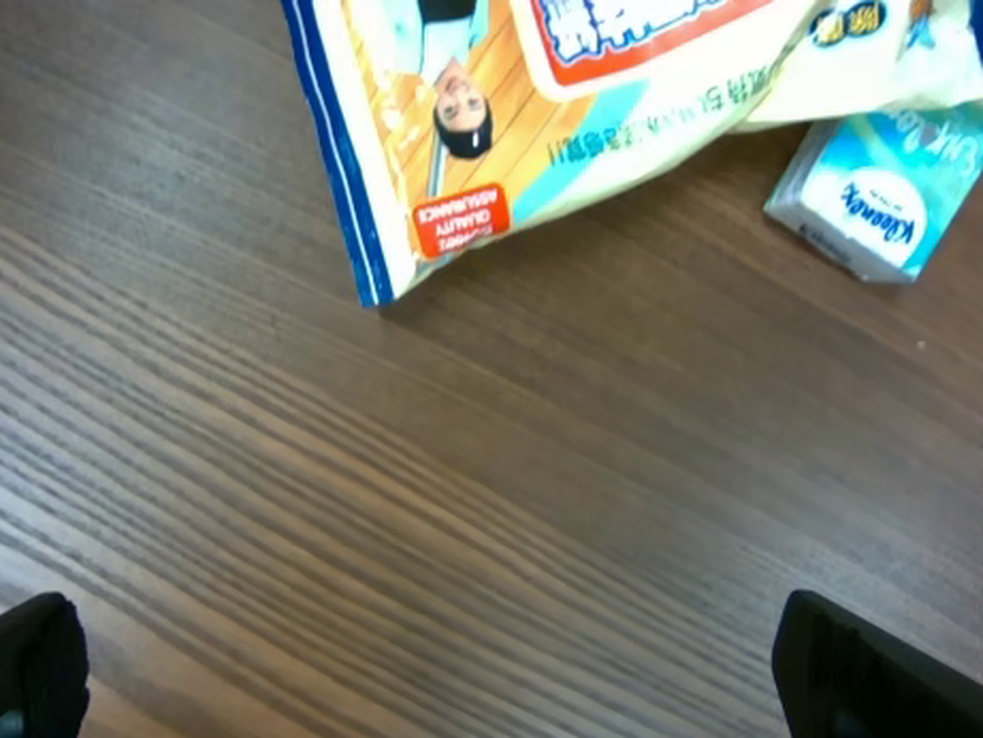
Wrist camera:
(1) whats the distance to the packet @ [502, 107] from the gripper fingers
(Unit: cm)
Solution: 16.0
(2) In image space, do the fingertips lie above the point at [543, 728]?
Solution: yes
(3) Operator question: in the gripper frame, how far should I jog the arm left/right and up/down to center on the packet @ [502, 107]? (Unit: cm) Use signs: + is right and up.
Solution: (2.2, 5.6)
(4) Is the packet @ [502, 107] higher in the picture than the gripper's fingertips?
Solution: yes
